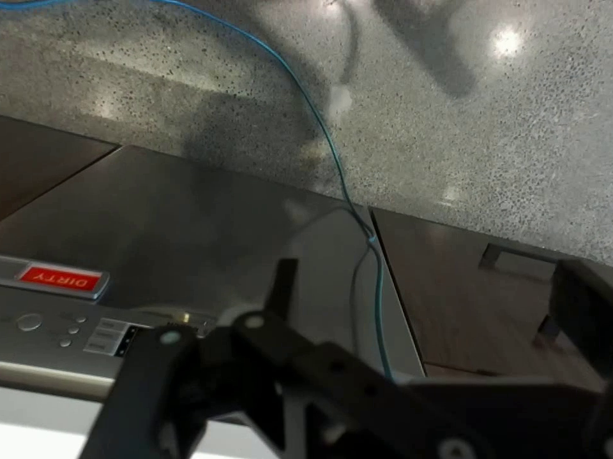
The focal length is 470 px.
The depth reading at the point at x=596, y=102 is 1124 millimeters.
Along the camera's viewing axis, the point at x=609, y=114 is 1135 millimeters out.
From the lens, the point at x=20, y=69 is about 1125 millimeters away.
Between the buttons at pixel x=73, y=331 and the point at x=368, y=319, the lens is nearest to the buttons at pixel x=73, y=331.
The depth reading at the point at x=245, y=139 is 1169 millimeters.
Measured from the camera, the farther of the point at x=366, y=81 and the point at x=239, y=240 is the point at x=366, y=81.
